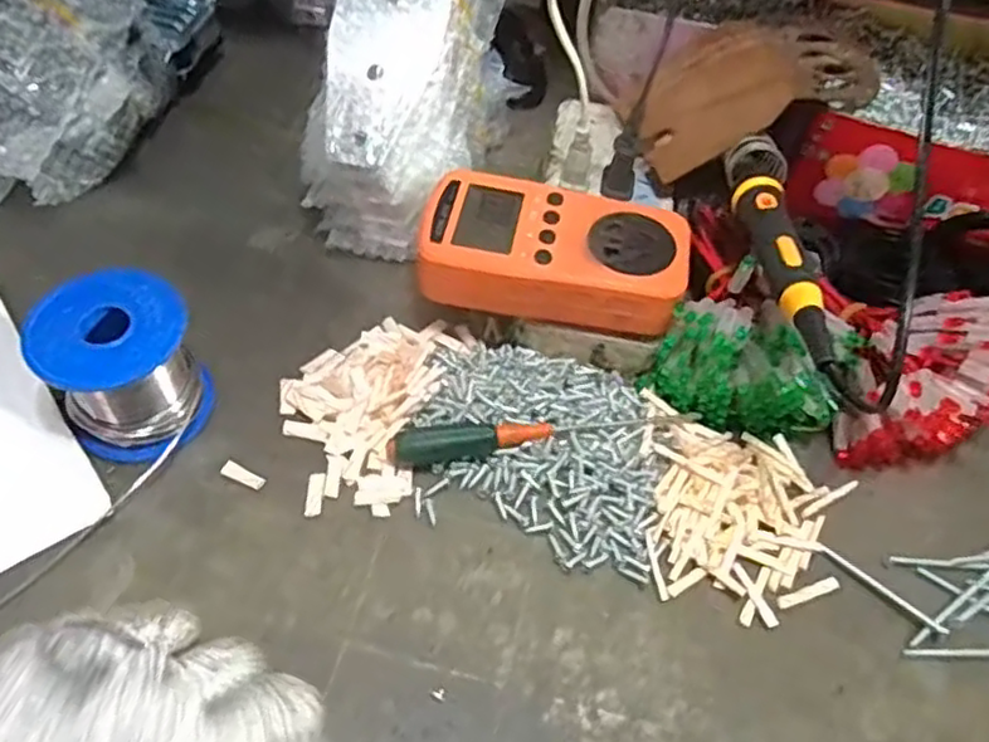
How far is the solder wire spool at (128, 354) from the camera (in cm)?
35.0
